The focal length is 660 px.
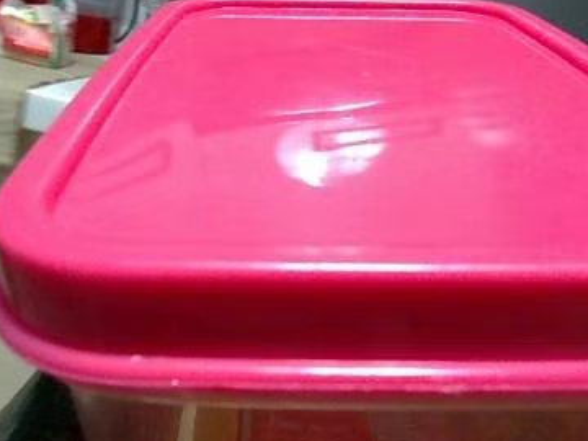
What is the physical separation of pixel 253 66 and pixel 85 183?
0.095ft

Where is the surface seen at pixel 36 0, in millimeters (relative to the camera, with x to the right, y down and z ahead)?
(-282, -240, 738)

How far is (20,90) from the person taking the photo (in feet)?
1.913

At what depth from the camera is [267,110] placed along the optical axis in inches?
2.72

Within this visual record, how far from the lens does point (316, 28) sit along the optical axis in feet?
0.311

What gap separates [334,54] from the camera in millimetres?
84

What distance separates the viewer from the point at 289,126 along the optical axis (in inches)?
2.60

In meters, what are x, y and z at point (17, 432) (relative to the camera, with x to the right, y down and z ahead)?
(-0.026, 0.020, 0.061)

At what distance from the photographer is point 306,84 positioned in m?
0.075

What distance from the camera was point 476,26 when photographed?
0.096 meters

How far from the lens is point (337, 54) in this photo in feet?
0.276

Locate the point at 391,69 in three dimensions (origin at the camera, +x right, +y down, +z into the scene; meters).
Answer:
(0.011, -0.018, 0.079)

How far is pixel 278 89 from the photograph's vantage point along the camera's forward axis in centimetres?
7.4
